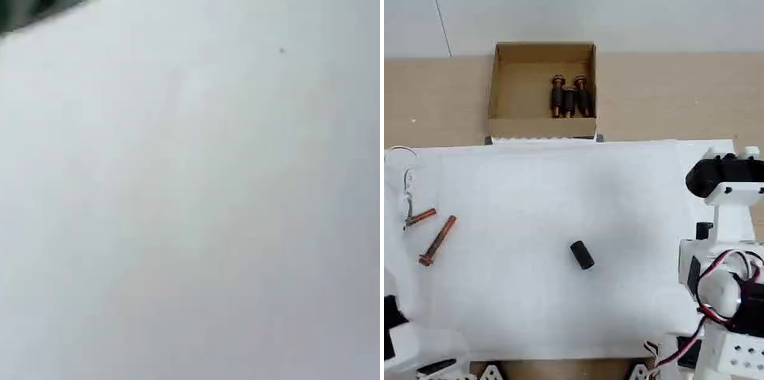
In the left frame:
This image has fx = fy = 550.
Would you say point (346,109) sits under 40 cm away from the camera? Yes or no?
yes
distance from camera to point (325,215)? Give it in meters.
Depth: 0.27 m.
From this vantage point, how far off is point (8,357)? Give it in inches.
Looks like 10 in.
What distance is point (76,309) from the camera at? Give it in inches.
10 in or so.
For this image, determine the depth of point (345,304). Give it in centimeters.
I'd estimate 27 cm.
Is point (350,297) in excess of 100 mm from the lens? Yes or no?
yes
